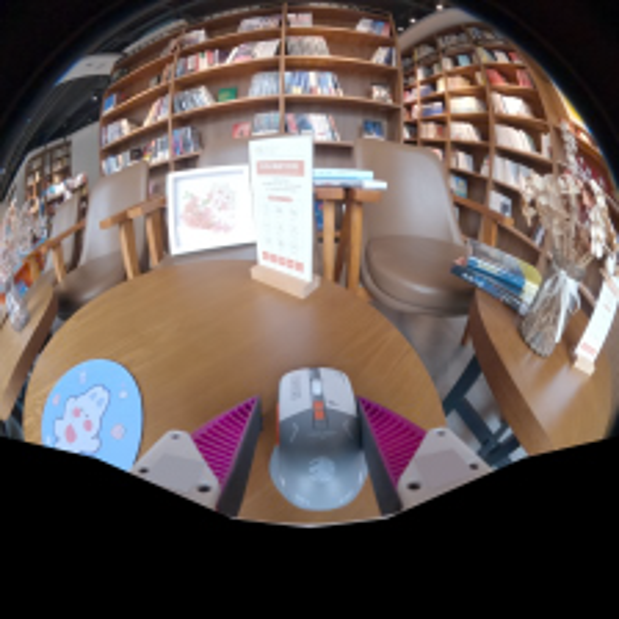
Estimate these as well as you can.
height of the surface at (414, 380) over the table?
0.0 centimetres
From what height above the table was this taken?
19.1 centimetres
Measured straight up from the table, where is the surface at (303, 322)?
0.0 centimetres
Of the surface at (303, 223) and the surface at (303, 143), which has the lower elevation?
the surface at (303, 223)
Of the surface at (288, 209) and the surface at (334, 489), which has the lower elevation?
the surface at (334, 489)
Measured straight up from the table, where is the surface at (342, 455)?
4.8 centimetres
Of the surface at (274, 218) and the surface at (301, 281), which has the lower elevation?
the surface at (301, 281)
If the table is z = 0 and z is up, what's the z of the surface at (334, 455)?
4.9 centimetres
